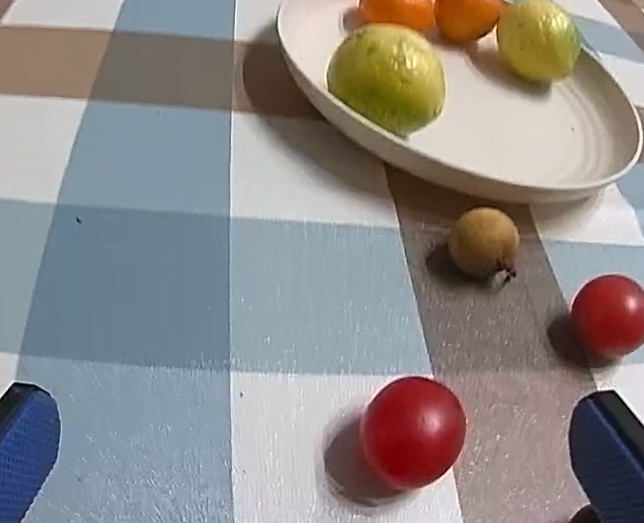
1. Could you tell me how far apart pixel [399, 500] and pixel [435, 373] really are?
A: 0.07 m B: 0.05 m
B: 0.05 m
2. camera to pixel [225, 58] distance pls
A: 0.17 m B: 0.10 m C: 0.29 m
C: 0.29 m
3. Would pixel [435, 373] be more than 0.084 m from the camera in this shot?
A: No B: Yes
B: Yes
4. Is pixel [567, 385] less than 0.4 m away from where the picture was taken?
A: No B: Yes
B: Yes
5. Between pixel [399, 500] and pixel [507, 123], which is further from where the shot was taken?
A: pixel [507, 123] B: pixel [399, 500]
A: pixel [507, 123]
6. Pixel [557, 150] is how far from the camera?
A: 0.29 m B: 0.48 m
A: 0.29 m
